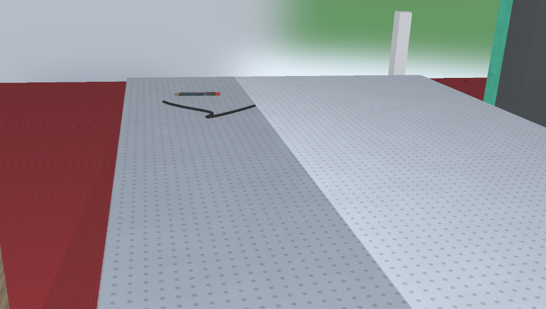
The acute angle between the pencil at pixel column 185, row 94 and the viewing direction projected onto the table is 77 degrees.
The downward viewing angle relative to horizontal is 19 degrees.
